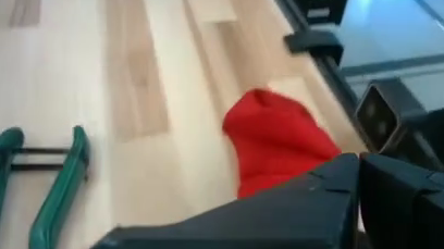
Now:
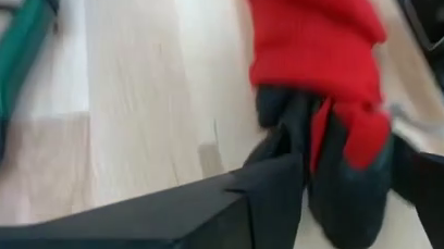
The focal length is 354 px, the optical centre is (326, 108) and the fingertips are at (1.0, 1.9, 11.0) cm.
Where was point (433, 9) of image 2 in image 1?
[375, 124]
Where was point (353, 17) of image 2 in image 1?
[312, 148]
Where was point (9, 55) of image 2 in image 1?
[55, 204]
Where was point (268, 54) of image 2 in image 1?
[250, 182]
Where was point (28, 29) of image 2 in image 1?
[68, 181]
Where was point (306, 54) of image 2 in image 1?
[278, 178]
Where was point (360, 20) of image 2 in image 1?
[318, 148]
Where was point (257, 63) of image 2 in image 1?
[242, 188]
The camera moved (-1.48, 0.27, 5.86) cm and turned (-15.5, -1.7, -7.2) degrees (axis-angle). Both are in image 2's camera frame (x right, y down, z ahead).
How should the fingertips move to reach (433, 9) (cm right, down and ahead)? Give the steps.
In image 1: (375, 124)
Lens distortion: small
Corrected for the turn = (375, 124) rotated by (15.5, 1.7, 7.2) degrees = (391, 34)
Shift in x = 391 - 433 = -42 px
Pixels from centre = 391 - 326 = 65 px
Depth = (focal length · move right - pixels from centre · move ahead) / shift = (354 · (-1.48) - 65 · 5.86) / (-42) = (-523.92 - 380.9) / (-42) = -904.82 / (-42) = 21.5 cm
Right of the camera = (x - centre x) · depth / focal length = (433 - 326) · 21.5 / 354 = 6.5 cm
Down from the camera = (y - centre y) · depth / focal length = (9 - 108) · 21.5 / 354 = -6.0 cm
Offset = (right, down, depth) - fingertips = (6.5, -6.0, 21.5) - (1.0, 1.9, 11.0) = (5.5, -7.9, 10.5) cm
Between the fingers? no
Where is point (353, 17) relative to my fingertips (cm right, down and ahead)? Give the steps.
In image 1: (312, 148)
Lens distortion: small
Corrected for the turn = (312, 148) rotated by (15.5, 1.7, 7.2) degrees = (324, 50)
Shift in y = 50 - 17 = 33 px
Pixels from centre = 50 - 108 = -58 px
Depth = (focal length · move down - pixels from centre · move ahead) / shift = (354 · 0.27 - (-58) · 5.86) / 33 = (95.58 - (-339.88)) / 33 = 435.46 / 33 = 13.2 cm
Right of the camera = (x - centre x) · depth / focal length = (353 - 326) · 13.2 / 354 = 1.0 cm
Down from the camera = (y - centre y) · depth / focal length = (17 - 108) · 13.2 / 354 = -3.4 cm
Offset = (right, down, depth) - fingertips = (1.0, -3.4, 13.2) - (1.0, 1.9, 11.0) = (0.0, -5.3, 2.2) cm
Between the fingers? no
